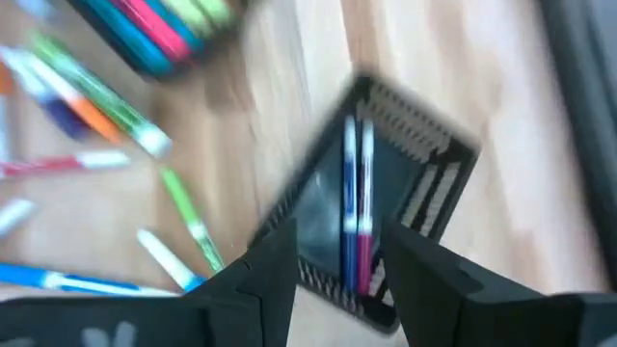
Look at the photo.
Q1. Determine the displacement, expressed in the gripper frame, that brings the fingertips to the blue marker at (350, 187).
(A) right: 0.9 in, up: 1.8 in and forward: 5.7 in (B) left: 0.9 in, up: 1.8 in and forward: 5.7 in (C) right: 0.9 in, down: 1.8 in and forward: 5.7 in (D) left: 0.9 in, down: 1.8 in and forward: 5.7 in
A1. C

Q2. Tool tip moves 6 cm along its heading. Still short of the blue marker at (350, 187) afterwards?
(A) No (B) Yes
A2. B

